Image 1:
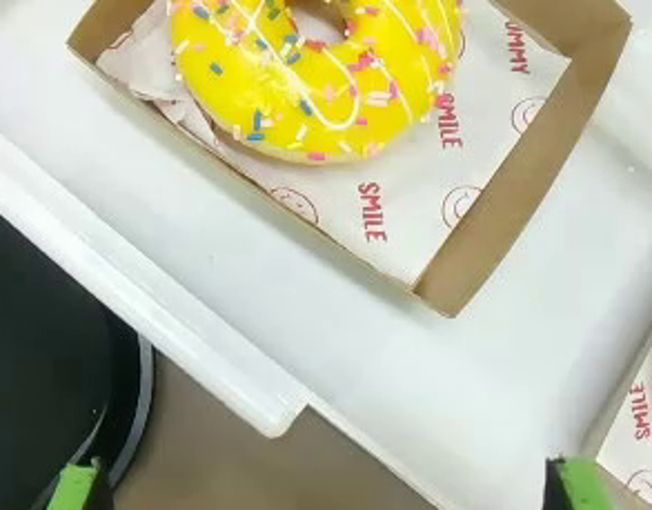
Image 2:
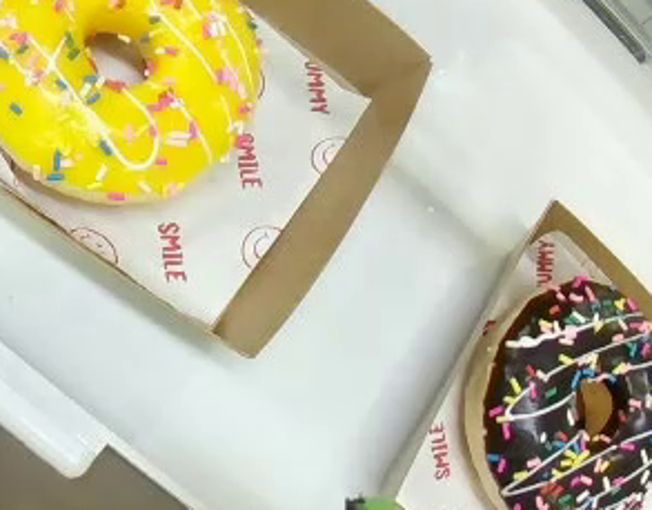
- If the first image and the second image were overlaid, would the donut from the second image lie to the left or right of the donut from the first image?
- Left.
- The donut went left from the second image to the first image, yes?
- No.
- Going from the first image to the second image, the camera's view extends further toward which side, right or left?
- Right.
